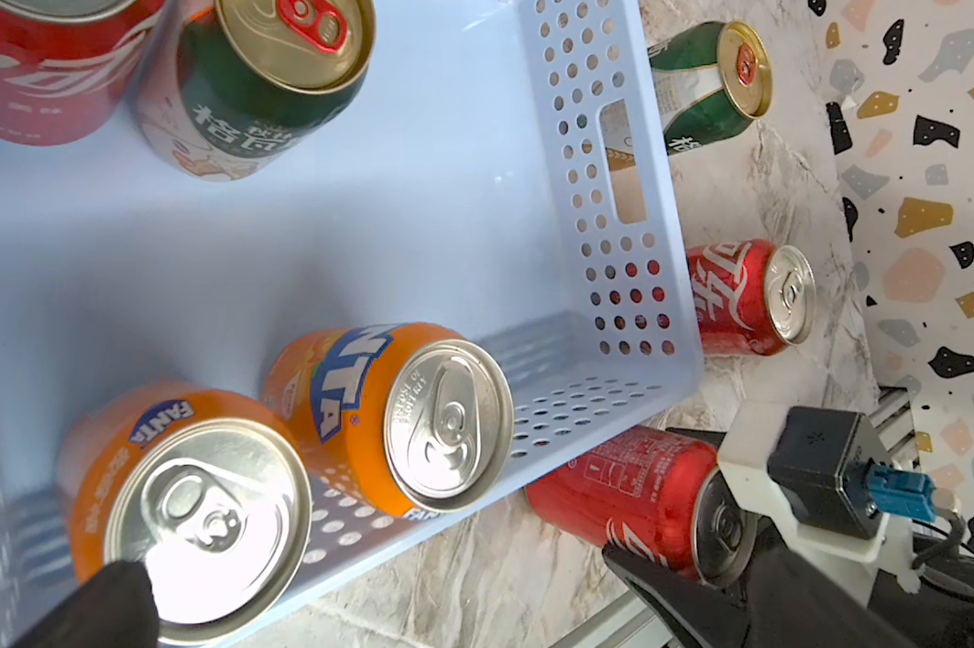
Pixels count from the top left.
Work out whether, in its camera frame, the gripper shifts up or down to point straight at the gold-topped can near <257, 67>. up
By how much should the gripper move forward to bring its tips level with the orange can near <391, 399>? A rough figure will do. 9 cm
whats the distance to the red can near <648, 498> from the gripper fingers
A rough figure will do. 24 cm
For the orange can near <391, 399>, what's the left/right correction for the gripper? A rough figure will do. left by 2 cm
Which direction and how far sideways to align the fingertips with the gold-topped can near <257, 67>? A rough figure will do. left by 6 cm
